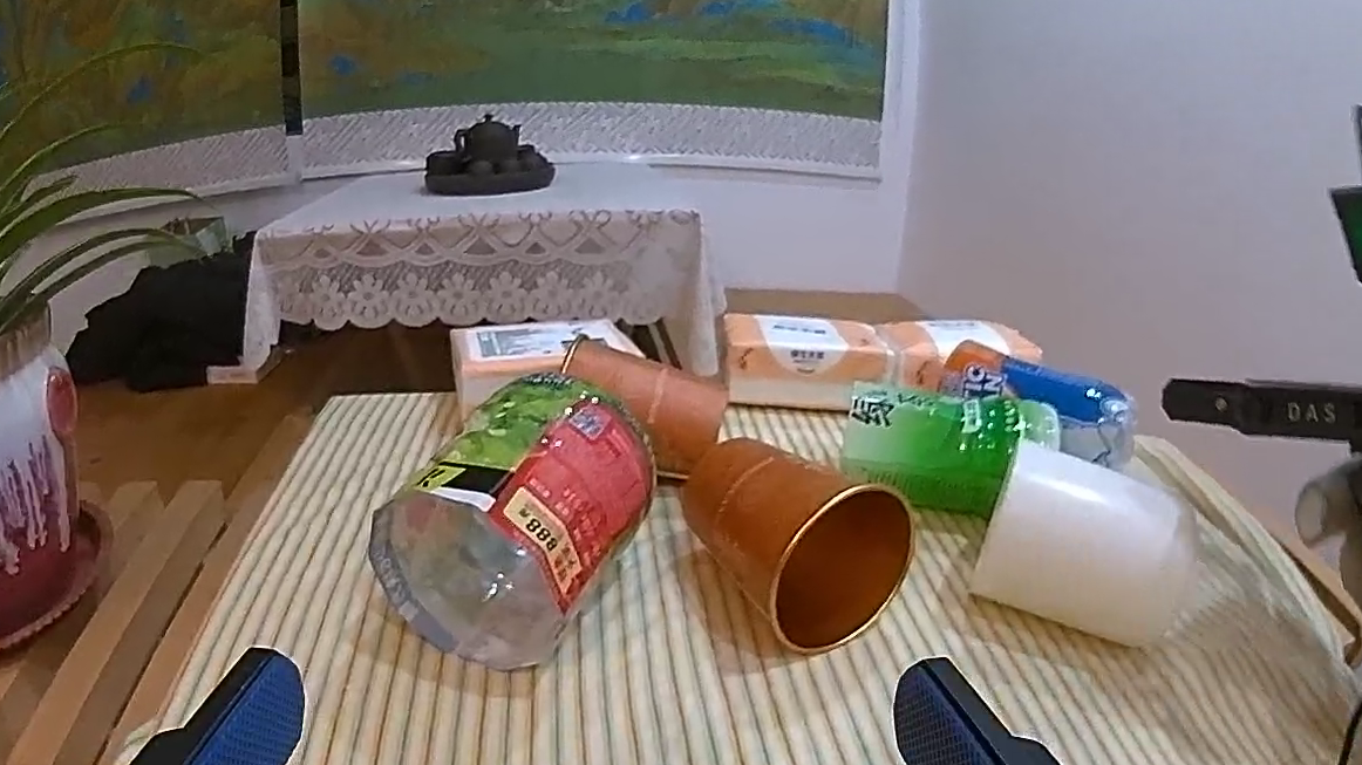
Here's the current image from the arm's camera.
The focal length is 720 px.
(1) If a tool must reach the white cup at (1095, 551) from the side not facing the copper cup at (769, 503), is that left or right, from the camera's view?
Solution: right
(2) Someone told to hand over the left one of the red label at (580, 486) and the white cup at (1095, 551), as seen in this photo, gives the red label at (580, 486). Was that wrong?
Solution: no
